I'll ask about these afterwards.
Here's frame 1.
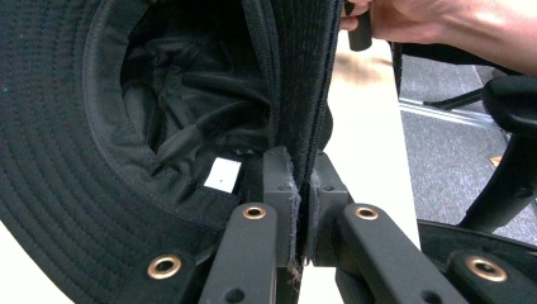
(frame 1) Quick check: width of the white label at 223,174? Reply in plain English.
I'd estimate 21 mm.
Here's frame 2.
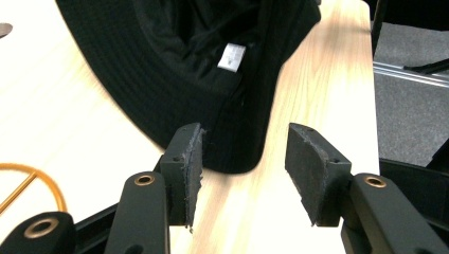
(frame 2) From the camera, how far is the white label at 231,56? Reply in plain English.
I'd say 275 mm.
